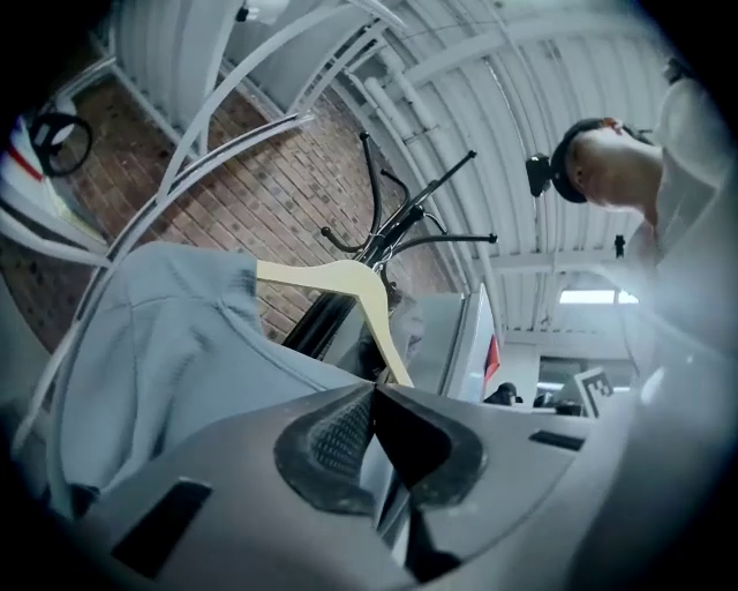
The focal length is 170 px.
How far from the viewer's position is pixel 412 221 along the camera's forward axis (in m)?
0.23

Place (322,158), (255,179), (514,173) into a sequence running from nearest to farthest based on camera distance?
(255,179), (322,158), (514,173)

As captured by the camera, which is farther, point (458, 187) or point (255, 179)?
point (458, 187)

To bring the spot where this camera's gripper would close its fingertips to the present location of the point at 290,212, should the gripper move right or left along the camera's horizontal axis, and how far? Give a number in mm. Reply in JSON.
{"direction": "left", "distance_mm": 355}

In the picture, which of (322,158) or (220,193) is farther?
(322,158)

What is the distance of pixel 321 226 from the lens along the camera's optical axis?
779 mm

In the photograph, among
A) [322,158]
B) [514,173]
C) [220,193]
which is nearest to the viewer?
[220,193]

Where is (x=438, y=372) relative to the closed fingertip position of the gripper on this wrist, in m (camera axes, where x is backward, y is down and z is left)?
(-0.292, 0.138, -0.165)

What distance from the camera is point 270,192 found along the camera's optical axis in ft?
1.99

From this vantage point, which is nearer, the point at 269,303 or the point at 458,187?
the point at 269,303

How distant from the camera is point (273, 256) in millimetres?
638

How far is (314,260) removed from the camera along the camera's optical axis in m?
0.76

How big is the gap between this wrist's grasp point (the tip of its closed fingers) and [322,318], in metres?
0.17

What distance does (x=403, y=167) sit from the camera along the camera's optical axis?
115.7cm

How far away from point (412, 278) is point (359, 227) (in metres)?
0.60

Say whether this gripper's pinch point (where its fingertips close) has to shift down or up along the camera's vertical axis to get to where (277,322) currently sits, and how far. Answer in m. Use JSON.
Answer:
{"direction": "down", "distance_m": 0.052}

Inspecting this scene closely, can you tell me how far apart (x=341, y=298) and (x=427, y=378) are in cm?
31.4

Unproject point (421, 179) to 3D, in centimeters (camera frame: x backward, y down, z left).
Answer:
(-108.9, -84.3, -37.0)

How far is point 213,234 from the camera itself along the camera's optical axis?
479 mm

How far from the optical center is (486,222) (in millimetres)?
1467

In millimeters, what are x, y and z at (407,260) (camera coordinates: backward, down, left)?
(-1276, -272, -282)

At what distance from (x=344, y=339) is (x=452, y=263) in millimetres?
1514

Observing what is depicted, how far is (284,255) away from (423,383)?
2.236 ft

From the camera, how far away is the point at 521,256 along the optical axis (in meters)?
1.48

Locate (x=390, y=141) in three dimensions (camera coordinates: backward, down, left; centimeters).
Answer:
(-103.3, -115.1, -15.0)

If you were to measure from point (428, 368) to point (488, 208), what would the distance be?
5.506 ft

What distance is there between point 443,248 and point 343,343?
1431 mm
